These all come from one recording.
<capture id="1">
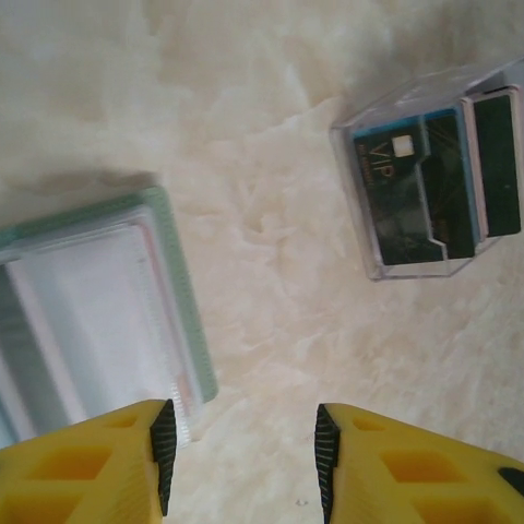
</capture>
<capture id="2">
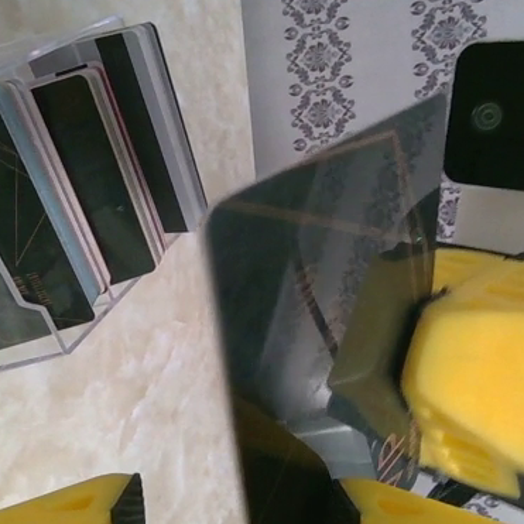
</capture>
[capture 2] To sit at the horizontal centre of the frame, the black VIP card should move right.
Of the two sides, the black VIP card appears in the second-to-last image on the right.
